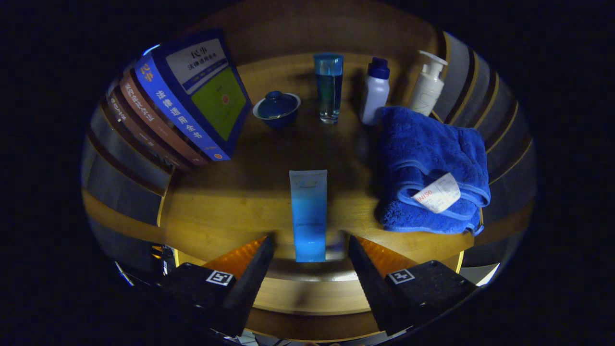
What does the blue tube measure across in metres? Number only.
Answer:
0.035
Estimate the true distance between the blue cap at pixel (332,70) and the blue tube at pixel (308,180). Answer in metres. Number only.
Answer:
0.157
